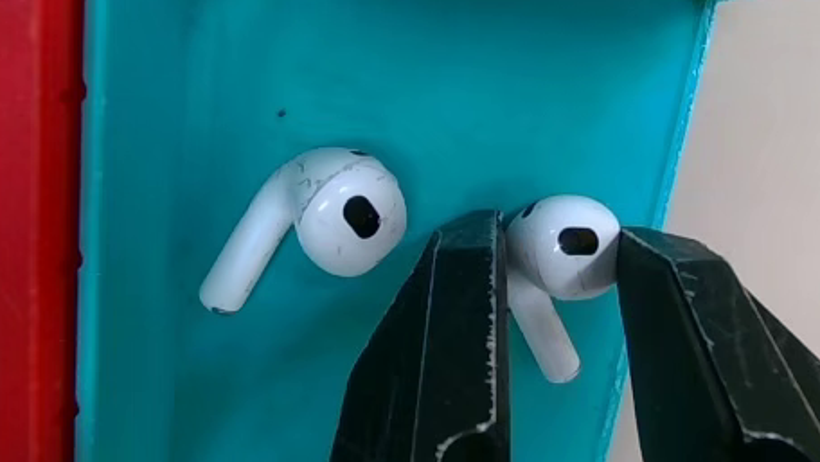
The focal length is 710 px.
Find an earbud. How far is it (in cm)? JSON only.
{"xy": [342, 198], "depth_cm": 8.4}
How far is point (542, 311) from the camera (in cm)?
10.3
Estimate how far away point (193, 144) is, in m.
0.09
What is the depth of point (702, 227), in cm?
11.1
